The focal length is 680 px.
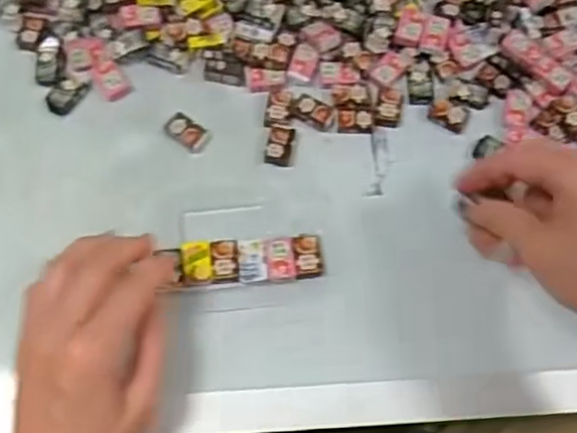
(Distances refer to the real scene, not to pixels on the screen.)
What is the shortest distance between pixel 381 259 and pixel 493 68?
0.156 metres

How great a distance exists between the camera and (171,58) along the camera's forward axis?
0.459 meters

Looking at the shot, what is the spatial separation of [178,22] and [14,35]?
114 millimetres

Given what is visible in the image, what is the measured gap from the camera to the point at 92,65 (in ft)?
1.484

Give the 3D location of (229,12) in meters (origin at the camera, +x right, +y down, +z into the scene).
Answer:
(-0.042, -0.144, 0.479)

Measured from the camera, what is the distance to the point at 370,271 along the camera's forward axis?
0.427 m

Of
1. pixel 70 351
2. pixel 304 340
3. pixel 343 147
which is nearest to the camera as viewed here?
pixel 70 351

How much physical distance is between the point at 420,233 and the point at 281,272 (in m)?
0.095

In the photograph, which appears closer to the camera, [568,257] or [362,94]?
[568,257]

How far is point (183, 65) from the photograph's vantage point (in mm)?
460

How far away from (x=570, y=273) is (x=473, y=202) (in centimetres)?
7.2

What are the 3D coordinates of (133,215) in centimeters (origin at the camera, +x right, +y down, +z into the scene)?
(-9.8, 0.0, 42.8)

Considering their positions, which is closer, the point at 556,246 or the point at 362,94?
the point at 556,246

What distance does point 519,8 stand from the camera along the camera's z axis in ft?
1.570

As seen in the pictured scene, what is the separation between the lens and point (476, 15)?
0.484m

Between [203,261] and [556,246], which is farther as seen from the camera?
[203,261]

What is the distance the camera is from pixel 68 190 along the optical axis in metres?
0.431

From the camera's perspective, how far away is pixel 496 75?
46.8 cm

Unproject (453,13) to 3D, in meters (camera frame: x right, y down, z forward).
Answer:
(0.114, -0.140, 0.475)

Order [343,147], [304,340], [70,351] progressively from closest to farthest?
[70,351] → [304,340] → [343,147]

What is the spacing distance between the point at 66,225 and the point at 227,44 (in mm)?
161

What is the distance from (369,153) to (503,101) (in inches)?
3.96

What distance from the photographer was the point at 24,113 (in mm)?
445
